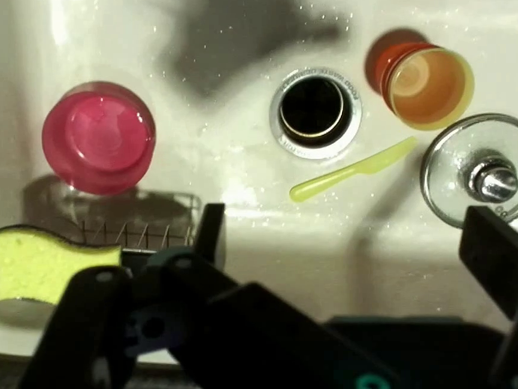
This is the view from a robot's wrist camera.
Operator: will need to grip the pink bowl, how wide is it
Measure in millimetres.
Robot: 122 millimeters.
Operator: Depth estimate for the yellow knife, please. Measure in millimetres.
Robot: 563 millimeters.
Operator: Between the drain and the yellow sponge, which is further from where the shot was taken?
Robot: The drain.
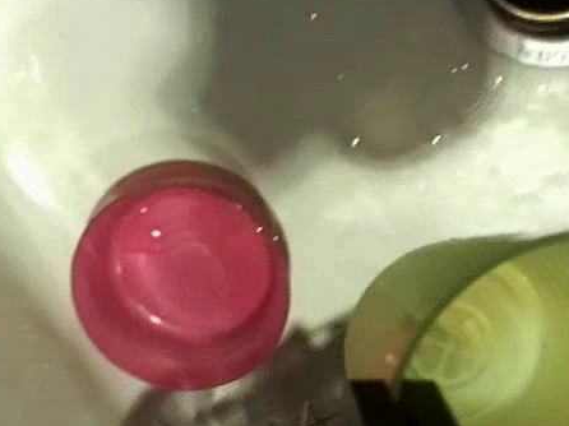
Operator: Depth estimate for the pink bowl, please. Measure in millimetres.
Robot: 544 millimeters.
